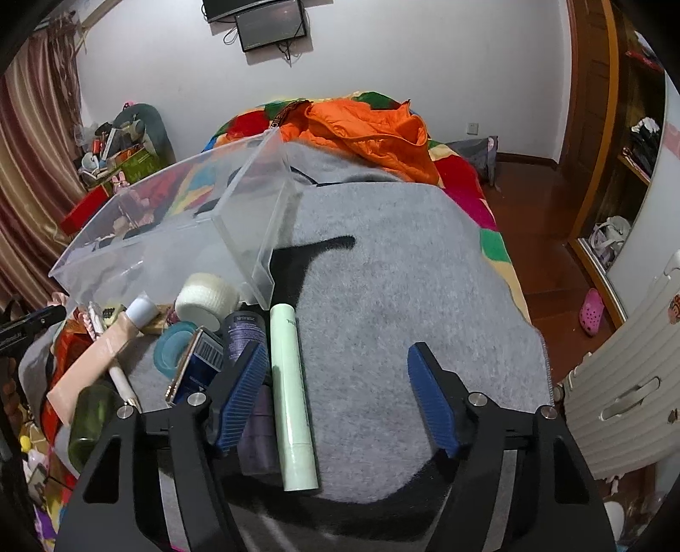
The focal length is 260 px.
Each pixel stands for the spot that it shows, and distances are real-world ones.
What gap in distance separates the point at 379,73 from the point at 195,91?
4.030 ft

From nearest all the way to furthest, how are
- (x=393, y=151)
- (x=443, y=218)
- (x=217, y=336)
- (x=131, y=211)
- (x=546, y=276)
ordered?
(x=217, y=336), (x=443, y=218), (x=131, y=211), (x=393, y=151), (x=546, y=276)

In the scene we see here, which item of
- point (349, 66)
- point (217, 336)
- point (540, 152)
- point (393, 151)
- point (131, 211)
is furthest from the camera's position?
point (540, 152)

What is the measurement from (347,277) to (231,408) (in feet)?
0.39

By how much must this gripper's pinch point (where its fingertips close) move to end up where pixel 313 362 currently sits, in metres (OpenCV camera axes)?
(-0.013, 0.008, 0.012)

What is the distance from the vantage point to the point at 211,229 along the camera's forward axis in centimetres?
12.3

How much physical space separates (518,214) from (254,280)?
1.54m

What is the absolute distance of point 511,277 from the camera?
384 mm

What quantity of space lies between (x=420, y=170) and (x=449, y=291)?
14.79 inches

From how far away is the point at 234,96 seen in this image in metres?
1.33

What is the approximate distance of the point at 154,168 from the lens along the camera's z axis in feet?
4.67

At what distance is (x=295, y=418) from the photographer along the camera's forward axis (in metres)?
0.11

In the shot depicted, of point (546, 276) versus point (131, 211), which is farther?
point (546, 276)

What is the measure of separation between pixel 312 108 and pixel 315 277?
0.44m

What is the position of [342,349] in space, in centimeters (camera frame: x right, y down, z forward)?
(0.4, 3.8, 14.3)

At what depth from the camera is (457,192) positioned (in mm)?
545

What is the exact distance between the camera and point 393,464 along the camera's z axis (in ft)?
0.31

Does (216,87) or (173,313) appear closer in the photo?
(173,313)

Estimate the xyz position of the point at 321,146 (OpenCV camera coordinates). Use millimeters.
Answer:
(-26, -250, 441)

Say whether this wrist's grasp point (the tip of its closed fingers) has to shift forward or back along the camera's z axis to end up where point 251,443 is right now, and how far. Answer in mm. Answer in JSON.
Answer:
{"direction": "back", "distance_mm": 31}

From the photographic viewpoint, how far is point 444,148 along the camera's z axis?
63.3 cm

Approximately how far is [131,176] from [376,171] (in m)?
1.69

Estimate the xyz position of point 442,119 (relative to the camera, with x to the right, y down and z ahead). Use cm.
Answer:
(74.1, -112.3, 145.2)

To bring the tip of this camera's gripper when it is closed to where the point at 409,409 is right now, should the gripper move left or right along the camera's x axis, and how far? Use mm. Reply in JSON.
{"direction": "right", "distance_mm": 35}

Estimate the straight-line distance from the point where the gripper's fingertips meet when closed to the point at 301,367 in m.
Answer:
0.03

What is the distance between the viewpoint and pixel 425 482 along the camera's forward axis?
0.09m
